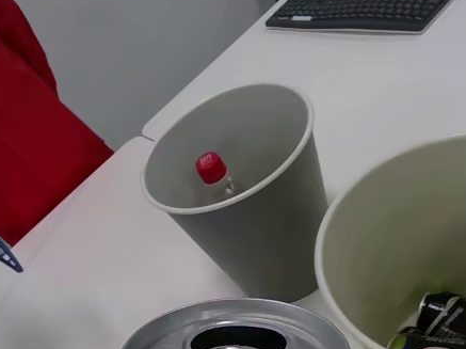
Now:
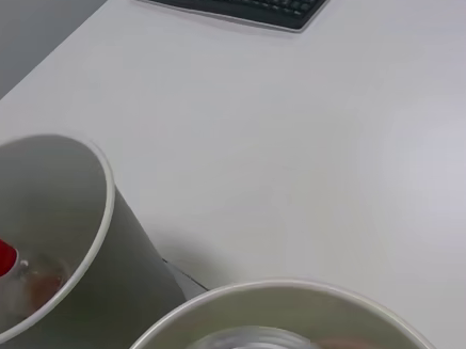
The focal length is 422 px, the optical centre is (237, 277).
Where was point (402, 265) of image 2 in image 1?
out of view
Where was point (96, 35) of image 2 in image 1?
[237, 58]
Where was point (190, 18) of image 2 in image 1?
[319, 36]
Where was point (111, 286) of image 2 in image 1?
[306, 180]
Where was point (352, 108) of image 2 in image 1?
out of view
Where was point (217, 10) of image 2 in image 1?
[344, 26]
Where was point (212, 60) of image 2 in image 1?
[342, 63]
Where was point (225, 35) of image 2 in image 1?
[352, 44]
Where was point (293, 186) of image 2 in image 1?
hidden
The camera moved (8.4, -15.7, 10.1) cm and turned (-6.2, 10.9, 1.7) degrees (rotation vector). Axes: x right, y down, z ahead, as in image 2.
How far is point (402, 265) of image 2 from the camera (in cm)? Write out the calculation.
In image 1: out of view, so can't triangulate
Depth ≈ 46.4 cm
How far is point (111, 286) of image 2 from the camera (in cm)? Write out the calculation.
In image 1: (306, 180)
Lens distortion: small
Without the rotation = (306, 180) rotated by (6.2, -10.9, -1.7) degrees = (222, 131)
Parallax in y = 131 - 286 = -155 px
Pixels from centre = 131 - 277 = -146 px
Depth = (focal length * move down - pixels from centre * move ahead) / parallax = (422 * (-15.7) - (-146) * 10.1) / (-155) = (-6625.4 - (-1474.6)) / (-155) = -5150.8 / (-155) = 33.2 cm
